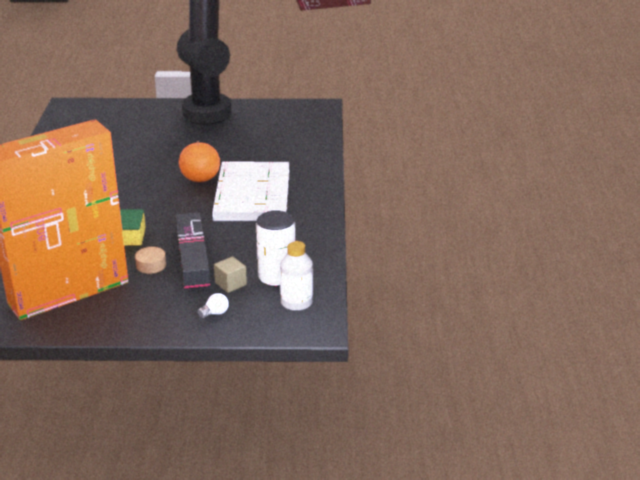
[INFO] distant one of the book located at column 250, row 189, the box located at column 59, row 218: the book
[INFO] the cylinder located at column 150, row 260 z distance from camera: 1.84 m
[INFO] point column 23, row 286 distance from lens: 1.69 m
